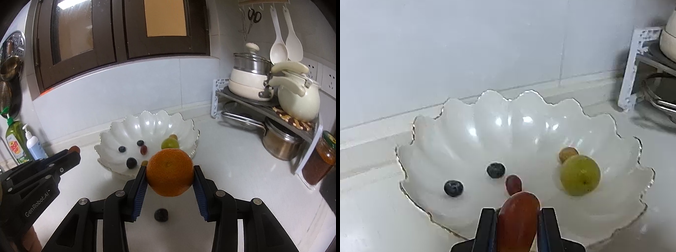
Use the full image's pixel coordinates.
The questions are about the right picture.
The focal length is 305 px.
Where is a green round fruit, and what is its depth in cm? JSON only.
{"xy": [580, 175], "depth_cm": 34.2}
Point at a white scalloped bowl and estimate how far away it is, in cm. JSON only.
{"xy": [446, 135], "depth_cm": 39.2}
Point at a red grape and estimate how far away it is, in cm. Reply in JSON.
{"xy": [514, 183], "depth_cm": 35.3}
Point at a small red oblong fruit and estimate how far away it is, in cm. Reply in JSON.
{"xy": [518, 224], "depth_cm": 11.2}
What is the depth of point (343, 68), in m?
0.315
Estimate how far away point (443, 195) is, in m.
0.337
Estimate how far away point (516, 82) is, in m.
0.477
